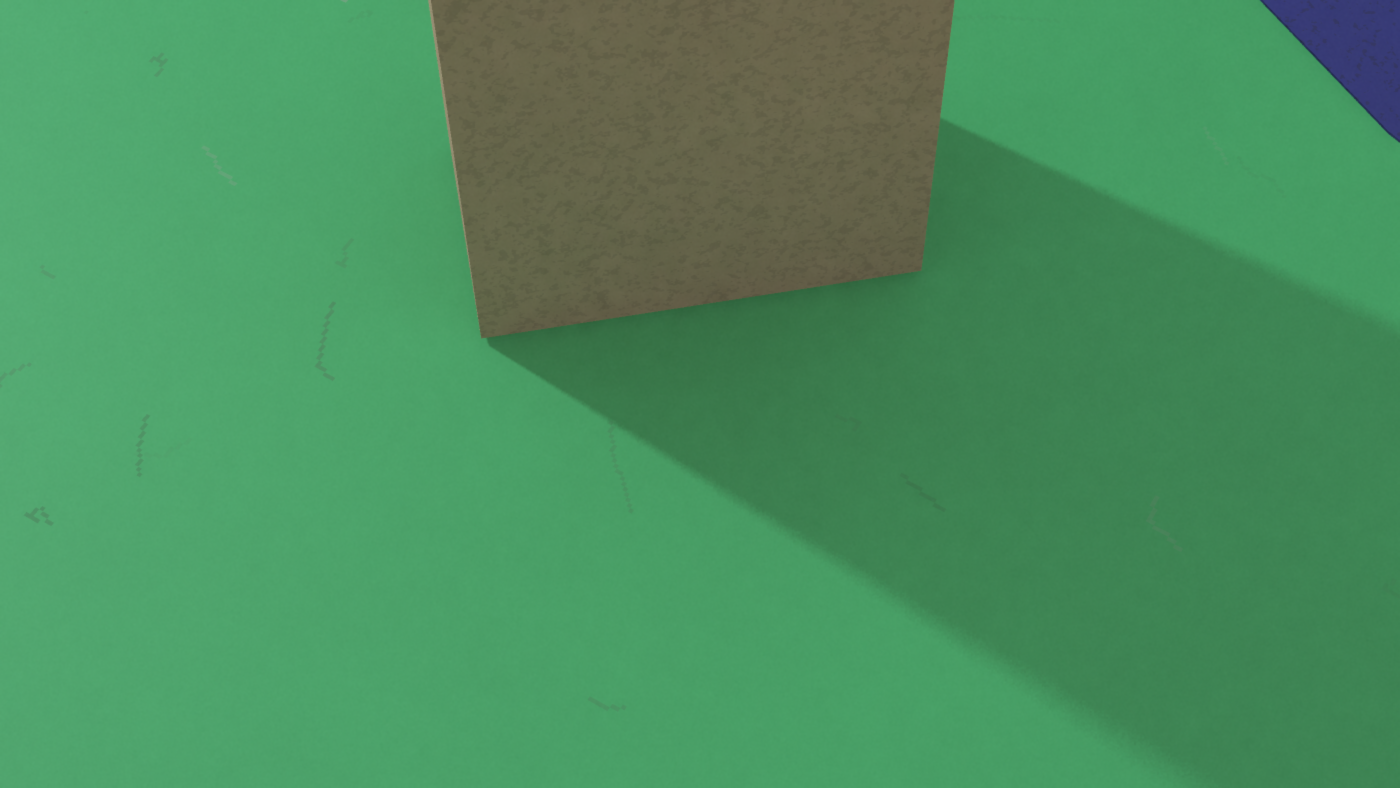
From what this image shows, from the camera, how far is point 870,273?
0.406 metres

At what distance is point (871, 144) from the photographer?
37.6 centimetres

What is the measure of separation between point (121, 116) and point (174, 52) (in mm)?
16

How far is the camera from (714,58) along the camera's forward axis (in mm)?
352

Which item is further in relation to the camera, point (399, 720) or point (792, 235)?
point (792, 235)

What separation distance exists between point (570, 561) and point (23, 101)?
13.5 cm

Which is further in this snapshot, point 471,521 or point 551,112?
point 471,521

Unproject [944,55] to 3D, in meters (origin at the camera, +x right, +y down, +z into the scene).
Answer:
(0.036, -0.050, 0.361)

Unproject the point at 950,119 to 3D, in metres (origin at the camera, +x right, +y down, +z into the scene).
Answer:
(0.044, -0.048, 0.426)

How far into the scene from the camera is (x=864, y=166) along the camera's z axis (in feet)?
1.248

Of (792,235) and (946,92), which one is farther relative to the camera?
(946,92)

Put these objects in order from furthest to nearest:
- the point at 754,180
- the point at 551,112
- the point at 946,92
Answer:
the point at 946,92, the point at 754,180, the point at 551,112

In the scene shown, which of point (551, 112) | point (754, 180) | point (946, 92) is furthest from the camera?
point (946, 92)

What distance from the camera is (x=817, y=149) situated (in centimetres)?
37.5

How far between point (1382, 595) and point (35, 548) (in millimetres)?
209

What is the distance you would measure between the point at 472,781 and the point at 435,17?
112mm

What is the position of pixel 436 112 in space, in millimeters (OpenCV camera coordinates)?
(-46, -49, 427)

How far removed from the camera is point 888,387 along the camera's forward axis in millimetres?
397

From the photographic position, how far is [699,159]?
14.62 inches

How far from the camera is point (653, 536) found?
0.382m

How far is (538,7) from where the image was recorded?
336mm

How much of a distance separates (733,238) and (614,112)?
40 millimetres

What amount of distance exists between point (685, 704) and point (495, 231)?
78 mm
